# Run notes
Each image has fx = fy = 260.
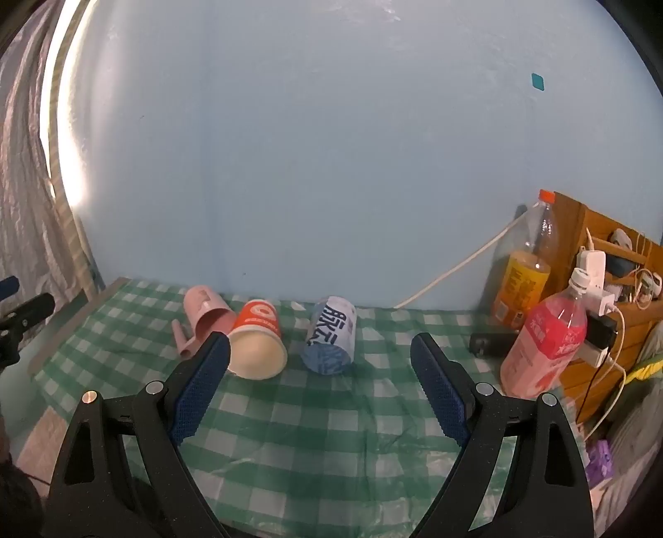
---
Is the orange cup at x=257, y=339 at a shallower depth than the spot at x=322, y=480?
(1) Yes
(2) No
(2)

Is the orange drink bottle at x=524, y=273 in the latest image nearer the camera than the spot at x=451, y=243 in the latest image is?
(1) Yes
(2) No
(1)

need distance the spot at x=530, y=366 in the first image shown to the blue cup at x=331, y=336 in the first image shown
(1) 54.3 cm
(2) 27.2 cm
(2)

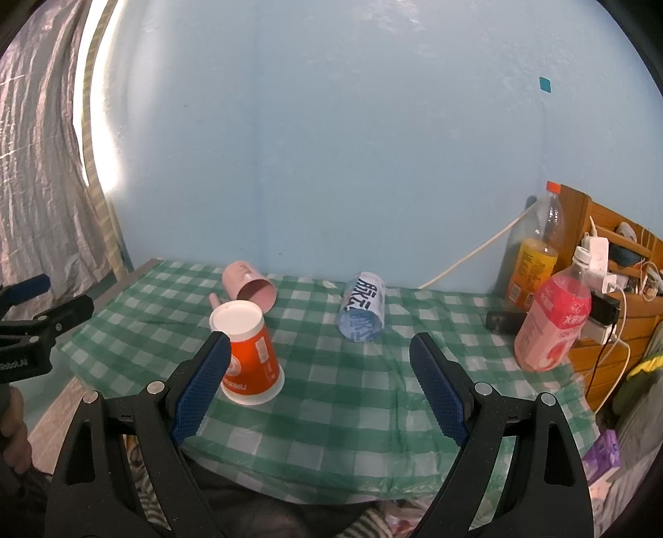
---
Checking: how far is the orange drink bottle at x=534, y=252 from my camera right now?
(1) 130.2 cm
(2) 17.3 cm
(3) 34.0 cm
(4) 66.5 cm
(3)

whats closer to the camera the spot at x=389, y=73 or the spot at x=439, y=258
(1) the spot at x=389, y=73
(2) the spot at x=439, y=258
(1)

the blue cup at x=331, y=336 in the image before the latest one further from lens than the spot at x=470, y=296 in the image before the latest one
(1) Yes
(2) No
(2)

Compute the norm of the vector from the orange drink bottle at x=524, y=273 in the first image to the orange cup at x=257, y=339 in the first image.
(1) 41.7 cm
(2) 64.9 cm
(1)

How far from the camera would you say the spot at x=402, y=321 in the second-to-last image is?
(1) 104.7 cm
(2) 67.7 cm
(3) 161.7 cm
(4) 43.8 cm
(4)

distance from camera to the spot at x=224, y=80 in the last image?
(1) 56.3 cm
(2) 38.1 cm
(2)

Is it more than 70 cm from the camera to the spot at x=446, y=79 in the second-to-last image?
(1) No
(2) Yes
(1)

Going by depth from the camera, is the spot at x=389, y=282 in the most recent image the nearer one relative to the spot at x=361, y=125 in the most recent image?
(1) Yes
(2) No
(2)

